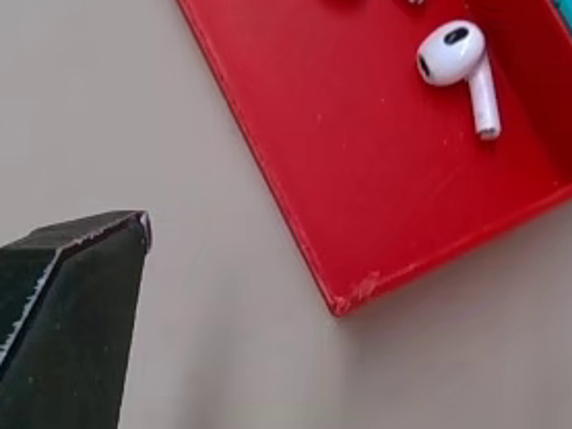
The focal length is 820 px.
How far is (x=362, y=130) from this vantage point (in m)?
0.20

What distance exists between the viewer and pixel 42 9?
20.1 cm

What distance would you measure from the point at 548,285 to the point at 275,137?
0.08m

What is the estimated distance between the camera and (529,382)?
189mm

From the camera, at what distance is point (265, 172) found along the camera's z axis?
0.19 metres

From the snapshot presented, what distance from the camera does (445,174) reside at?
20.0 cm

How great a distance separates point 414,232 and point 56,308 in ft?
0.43

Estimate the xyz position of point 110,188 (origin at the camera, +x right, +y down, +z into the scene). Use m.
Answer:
(-0.040, -0.006, 0.191)

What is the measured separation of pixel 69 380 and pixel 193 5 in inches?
5.55

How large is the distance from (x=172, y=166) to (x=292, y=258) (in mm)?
36

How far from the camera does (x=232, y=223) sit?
0.19 meters

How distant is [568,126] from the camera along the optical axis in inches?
7.62

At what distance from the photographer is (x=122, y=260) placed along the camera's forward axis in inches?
3.63

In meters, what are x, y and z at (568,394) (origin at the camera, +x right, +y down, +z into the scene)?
(0.067, 0.043, 0.190)

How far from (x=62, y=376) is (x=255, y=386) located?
112 millimetres

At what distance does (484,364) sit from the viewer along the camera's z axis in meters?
0.19

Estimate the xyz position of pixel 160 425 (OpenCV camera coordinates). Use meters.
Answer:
(-0.026, 0.045, 0.177)

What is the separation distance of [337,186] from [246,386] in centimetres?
5.1
